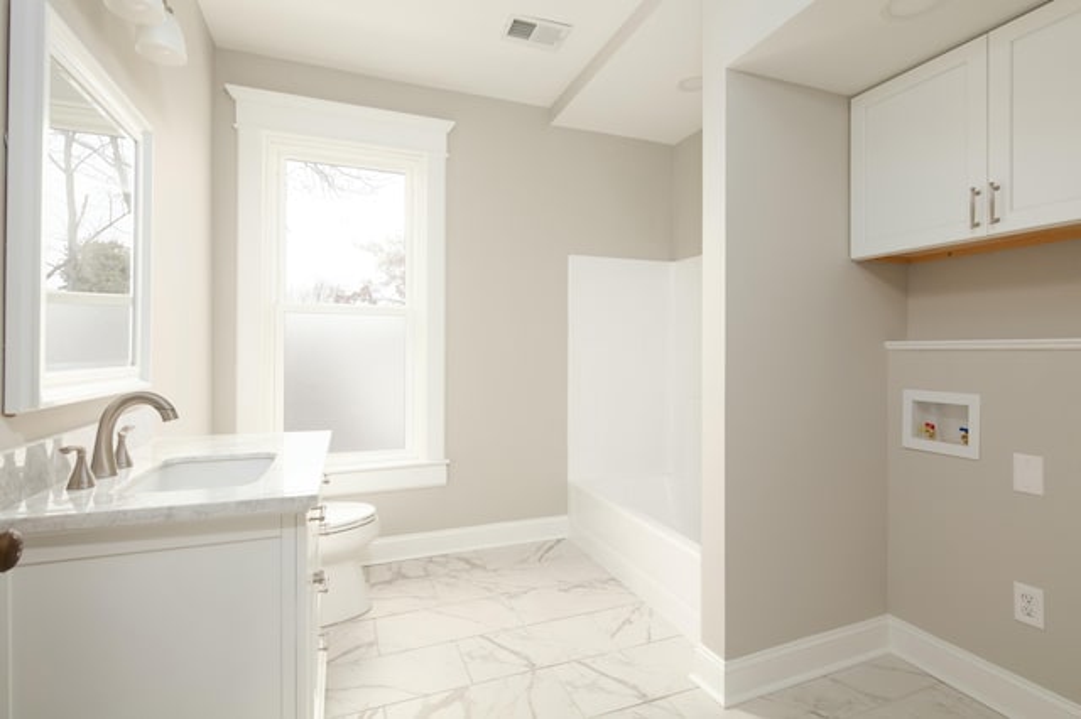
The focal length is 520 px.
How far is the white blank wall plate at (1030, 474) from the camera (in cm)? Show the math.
Edge pixels: (1028, 454), (1028, 494)
True size ≈ 13.2 cm
Apparent size = 494 - 454 = 40 px
Depth = focal length × true size / apparent size = 520 × 13.2 / 40 = 171.6 cm
